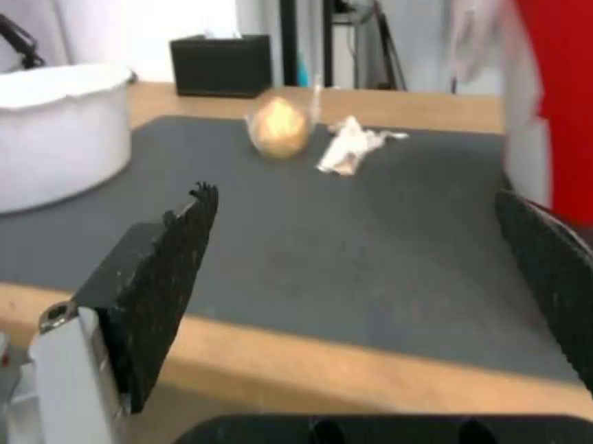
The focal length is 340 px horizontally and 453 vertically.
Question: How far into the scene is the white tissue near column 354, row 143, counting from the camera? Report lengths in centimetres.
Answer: ~47.6 cm

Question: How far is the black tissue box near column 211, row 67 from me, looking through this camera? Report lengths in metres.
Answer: ~0.764 m

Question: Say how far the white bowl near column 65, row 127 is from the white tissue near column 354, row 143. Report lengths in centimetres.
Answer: ~34.4 cm

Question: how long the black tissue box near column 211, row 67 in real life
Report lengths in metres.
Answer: ~0.224 m

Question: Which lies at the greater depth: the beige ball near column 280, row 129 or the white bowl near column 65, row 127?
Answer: The beige ball

